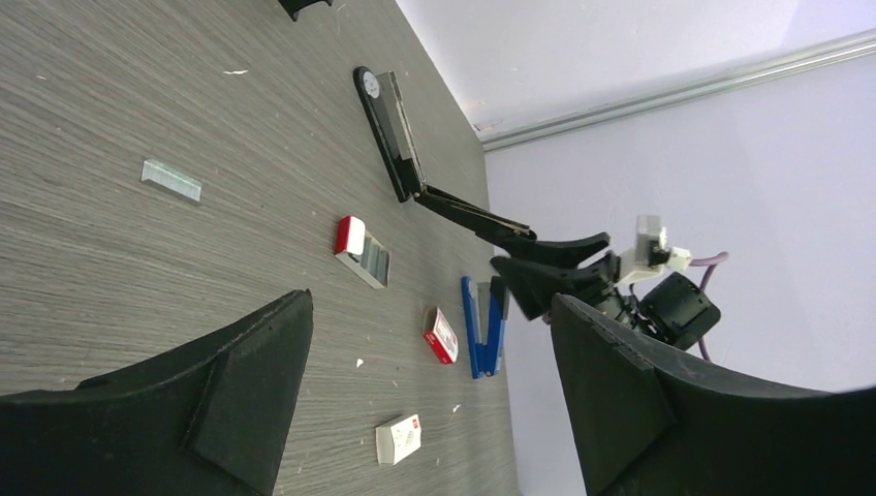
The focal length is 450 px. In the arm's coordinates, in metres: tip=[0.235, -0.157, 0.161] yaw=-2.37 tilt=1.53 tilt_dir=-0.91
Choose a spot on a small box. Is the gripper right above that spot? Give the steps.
Small box: pixel (400, 431)
Going straight down, the gripper lands at: (118, 362)
Gap right in the image: about 0.244 m
Gap up in the image: about 0.015 m (measured in the arm's xy plane; from this camera angle, the point appears below the landing spot)
Image right, in the arm's axes = (cos(yaw), sin(yaw)) = (cos(-2.37), sin(-2.37)) = (-0.717, -0.697)
Image up, in the arm's axes = (-sin(yaw), cos(yaw)) = (0.697, -0.717)
Move = gap right * image right + gap up * image up = 0.244 * (-0.717, -0.697) + 0.015 * (0.697, -0.717) = (-0.164, -0.181) m
Goal = tip + move = (0.235, -0.157) + (-0.164, -0.181) = (0.071, -0.338) m
Distance to move = sqrt((-0.164)^2 + (-0.181)^2) = 0.244 m
Lined up (within 0.02 m)? 0.244 >= 0.02, so no
